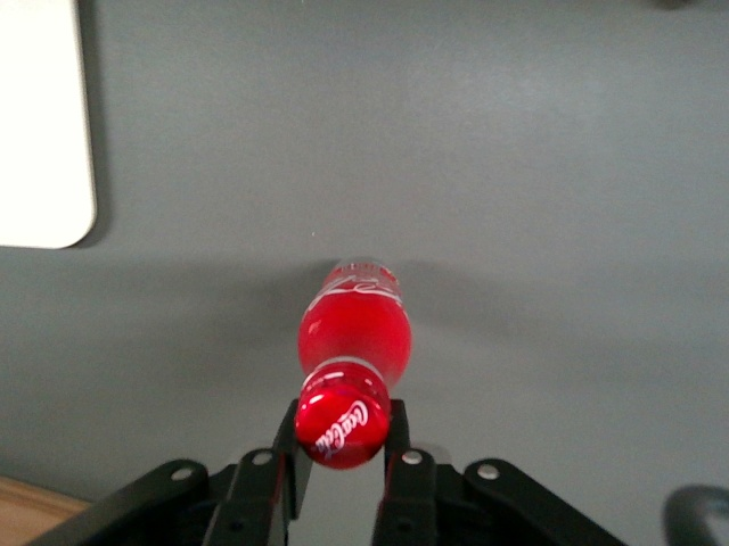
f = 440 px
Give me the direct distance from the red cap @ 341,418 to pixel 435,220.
256 millimeters.
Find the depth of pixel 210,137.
339 millimeters.
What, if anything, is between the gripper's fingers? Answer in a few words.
A red Coca-Cola bottle
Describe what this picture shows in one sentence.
A black two-fingered gripper is at a red Coca-Cola bottle above a plain grey surface, with part of a white object with a rounded corner at the upper left.
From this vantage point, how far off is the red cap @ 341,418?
122 millimeters.
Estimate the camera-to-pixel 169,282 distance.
366 millimeters.
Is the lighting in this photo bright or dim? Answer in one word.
Dim
